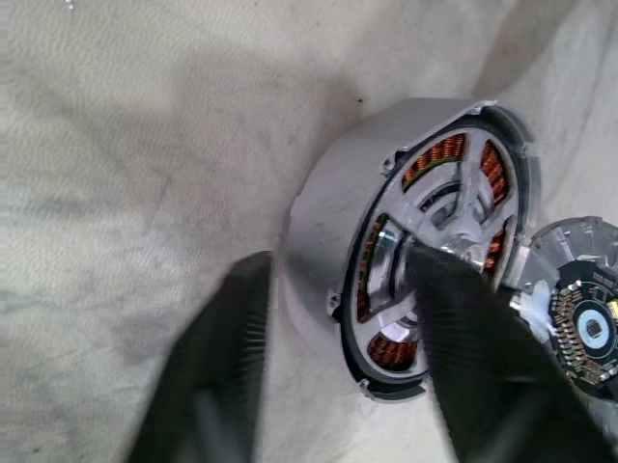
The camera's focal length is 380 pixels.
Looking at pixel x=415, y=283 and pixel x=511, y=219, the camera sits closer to pixel x=415, y=283.
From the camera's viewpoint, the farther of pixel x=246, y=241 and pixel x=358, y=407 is pixel x=358, y=407.
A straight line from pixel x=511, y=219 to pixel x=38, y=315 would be sixteen centimetres long.
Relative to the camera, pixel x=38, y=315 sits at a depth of nine centimetres.
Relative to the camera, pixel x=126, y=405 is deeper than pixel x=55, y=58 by three centimetres.
